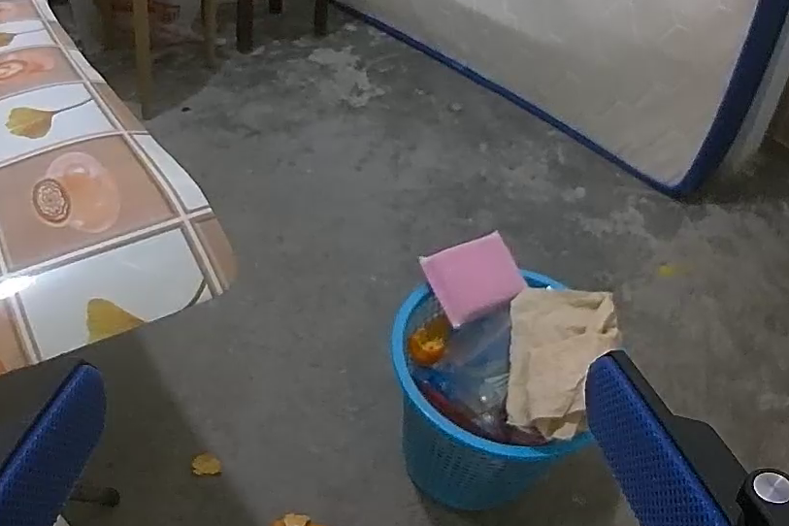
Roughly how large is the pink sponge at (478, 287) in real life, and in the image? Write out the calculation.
Physical size: about 7.7 cm
Edges: (458, 245), (490, 310)
Size in the image = sqrt((490 - 458)^2 + (310 - 245)^2) = 72 px
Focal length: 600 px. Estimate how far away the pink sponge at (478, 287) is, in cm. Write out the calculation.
Depth = focal length * physical size / size in the image = 600 * 7.7 / 72 = 64.2 cm
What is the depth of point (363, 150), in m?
1.245
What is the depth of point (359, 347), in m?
0.816
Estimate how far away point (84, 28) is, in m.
1.500
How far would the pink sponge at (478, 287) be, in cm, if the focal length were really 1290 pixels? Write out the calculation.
Depth = focal length * physical size / size in the image = 1290 * 7.7 / 72 = 138.0 cm
